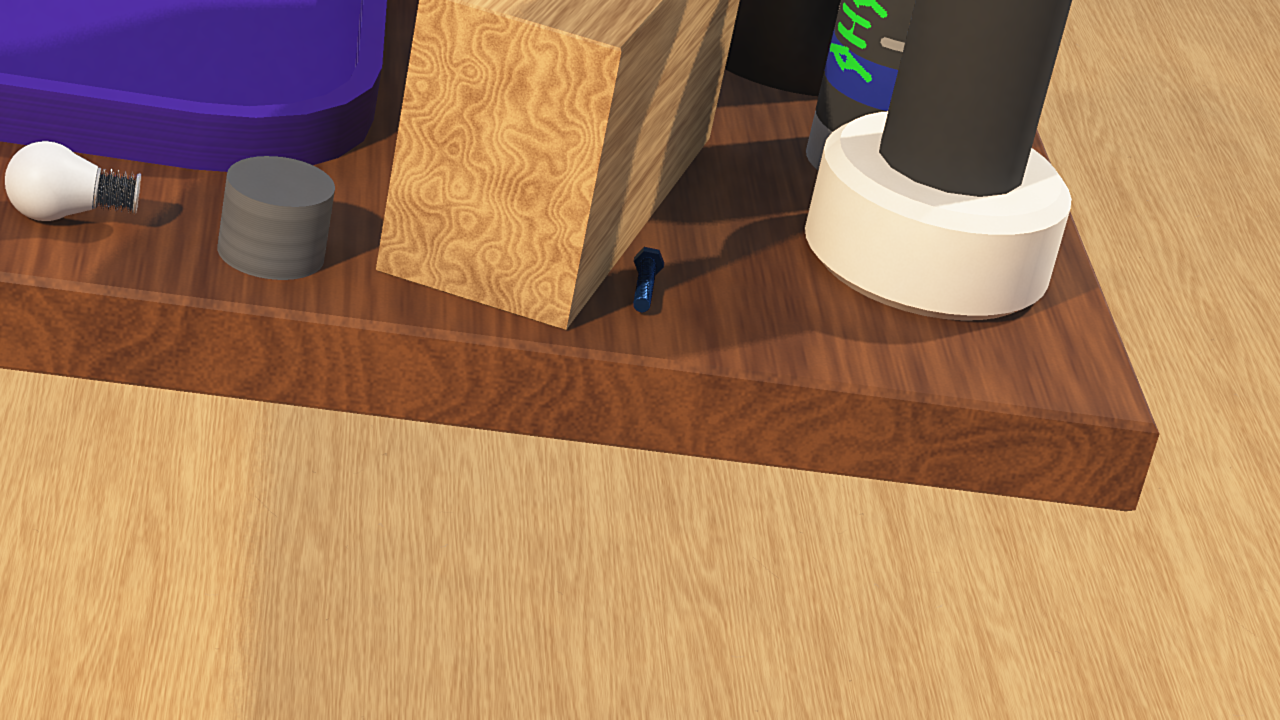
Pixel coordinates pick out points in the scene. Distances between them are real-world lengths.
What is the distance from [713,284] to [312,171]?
4.82 inches

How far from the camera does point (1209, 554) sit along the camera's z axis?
2253 millimetres

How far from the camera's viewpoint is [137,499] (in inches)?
80.80

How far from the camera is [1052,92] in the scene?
297.1cm

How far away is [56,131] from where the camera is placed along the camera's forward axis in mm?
875

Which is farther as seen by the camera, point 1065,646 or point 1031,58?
point 1065,646

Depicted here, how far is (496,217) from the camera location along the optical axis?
0.830 meters

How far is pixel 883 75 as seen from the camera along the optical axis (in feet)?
3.070

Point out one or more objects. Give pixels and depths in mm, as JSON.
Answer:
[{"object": "cylinder", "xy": [275, 217], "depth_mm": 825}, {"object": "bolt", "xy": [646, 276], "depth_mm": 864}]

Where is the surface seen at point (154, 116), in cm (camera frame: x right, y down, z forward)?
(-14.0, -7.0, 87.4)

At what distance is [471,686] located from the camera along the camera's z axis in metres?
1.937

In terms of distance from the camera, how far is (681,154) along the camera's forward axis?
0.927 meters

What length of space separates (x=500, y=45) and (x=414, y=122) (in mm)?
36

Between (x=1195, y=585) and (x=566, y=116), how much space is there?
1.482m

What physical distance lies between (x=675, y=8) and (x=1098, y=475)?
0.588 ft

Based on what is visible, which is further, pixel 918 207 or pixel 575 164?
pixel 918 207

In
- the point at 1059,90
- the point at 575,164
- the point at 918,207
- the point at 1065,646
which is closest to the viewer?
the point at 575,164

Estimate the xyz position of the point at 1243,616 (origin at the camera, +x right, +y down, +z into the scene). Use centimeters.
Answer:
(43.6, 18.5, 218.6)
